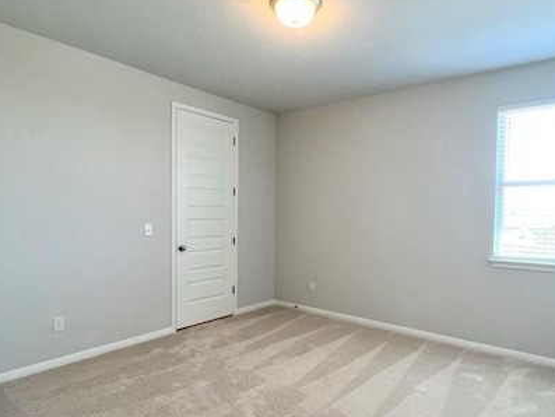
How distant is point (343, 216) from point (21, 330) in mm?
3231

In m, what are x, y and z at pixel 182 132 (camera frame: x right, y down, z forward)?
(-0.99, -0.80, 4.04)

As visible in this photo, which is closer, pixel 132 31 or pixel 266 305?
pixel 132 31

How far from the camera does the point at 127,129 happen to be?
11.9 ft

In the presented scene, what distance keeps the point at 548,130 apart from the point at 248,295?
3719 mm

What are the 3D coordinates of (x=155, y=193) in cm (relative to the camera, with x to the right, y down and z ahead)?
(-120, -13, 381)

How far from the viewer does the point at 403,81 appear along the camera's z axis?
3662 mm

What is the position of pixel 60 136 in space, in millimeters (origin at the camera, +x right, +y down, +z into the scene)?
(-1756, -577, 3193)

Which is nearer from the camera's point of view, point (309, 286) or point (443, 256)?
point (443, 256)

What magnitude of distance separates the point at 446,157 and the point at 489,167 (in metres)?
0.42

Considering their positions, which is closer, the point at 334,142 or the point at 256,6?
the point at 256,6

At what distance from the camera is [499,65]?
3148mm

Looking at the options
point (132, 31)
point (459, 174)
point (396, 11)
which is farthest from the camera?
point (459, 174)

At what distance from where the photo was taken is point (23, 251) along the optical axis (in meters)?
2.97

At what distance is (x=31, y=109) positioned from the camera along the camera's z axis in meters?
3.05

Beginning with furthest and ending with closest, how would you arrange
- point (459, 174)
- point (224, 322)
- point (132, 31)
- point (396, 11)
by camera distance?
point (224, 322), point (459, 174), point (132, 31), point (396, 11)

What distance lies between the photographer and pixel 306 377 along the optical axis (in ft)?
9.13

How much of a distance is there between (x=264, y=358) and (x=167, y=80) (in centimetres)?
289

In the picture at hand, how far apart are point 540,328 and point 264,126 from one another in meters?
3.83

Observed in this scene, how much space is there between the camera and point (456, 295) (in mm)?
3431

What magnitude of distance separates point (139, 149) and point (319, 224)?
7.29ft

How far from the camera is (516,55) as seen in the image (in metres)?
2.94

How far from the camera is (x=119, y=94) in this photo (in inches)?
140
